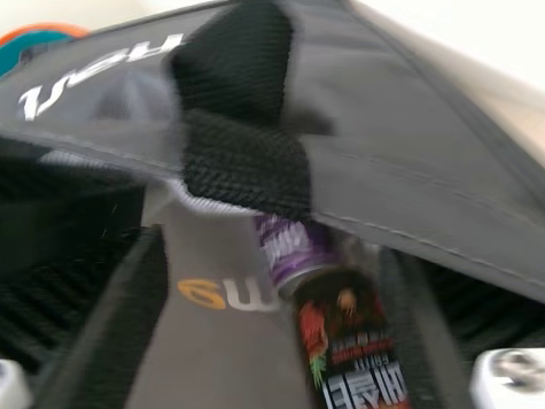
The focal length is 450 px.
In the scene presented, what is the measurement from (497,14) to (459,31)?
0.039 metres

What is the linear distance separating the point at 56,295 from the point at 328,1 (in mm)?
390

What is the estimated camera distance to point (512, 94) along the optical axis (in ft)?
1.174

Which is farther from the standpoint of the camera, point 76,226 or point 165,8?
point 165,8

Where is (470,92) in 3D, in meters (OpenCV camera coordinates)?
(0.177, -0.100, 0.389)

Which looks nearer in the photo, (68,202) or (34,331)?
(34,331)

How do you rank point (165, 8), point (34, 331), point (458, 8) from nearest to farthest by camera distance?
point (34, 331), point (458, 8), point (165, 8)

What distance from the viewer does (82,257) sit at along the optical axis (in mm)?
102

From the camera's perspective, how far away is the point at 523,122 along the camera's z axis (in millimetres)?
353

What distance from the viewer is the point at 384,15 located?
1.278 feet

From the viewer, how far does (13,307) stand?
85 millimetres

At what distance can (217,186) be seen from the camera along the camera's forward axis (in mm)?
94

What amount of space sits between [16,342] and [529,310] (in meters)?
0.087

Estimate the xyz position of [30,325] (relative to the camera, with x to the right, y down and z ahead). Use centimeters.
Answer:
(-4.2, 2.1, 8.1)

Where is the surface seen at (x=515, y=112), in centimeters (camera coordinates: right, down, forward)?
(20.3, -7.7, 36.0)

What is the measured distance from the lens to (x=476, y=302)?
79 millimetres

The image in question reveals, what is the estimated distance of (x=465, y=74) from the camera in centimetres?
37.7

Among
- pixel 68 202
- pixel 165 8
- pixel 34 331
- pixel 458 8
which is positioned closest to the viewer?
pixel 34 331

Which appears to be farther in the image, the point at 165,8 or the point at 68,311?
the point at 165,8

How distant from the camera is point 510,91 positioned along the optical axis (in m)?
0.357

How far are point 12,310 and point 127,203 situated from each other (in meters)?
0.041
